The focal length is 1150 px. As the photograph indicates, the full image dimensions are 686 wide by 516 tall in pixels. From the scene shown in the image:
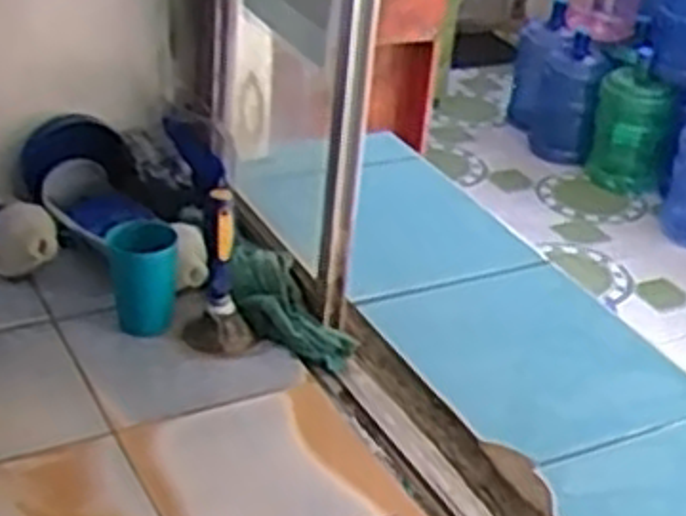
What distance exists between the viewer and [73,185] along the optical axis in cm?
130.2

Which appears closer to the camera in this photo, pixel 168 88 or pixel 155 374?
pixel 155 374

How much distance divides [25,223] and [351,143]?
364 mm

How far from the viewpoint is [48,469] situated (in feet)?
3.180

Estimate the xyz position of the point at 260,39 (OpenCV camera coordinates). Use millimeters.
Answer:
(-87, -232, 1231)

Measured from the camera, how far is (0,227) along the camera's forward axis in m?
1.195

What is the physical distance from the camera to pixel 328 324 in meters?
1.152

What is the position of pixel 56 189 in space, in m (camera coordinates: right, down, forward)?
(-0.315, -0.075, 1.294)

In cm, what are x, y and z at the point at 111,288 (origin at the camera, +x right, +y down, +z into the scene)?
(-23.4, 3.1, 118.2)

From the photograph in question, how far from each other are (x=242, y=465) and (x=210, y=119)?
1.418 ft

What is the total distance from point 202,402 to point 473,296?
1.087 feet

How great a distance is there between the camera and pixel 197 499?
3.187ft

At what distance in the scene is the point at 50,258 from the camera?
1206 mm

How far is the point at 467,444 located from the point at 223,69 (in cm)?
50.3

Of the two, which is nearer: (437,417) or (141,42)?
(437,417)

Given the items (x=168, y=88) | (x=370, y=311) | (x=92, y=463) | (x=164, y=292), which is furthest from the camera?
(x=168, y=88)

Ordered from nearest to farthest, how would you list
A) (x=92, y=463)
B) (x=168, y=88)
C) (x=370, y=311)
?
(x=92, y=463) → (x=370, y=311) → (x=168, y=88)

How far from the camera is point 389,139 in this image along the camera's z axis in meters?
1.450

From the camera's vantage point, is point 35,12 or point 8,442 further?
point 35,12

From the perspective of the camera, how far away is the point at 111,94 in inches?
51.42

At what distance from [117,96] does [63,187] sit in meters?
0.118

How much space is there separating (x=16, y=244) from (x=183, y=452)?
323 mm

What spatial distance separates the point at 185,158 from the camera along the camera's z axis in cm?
126.5
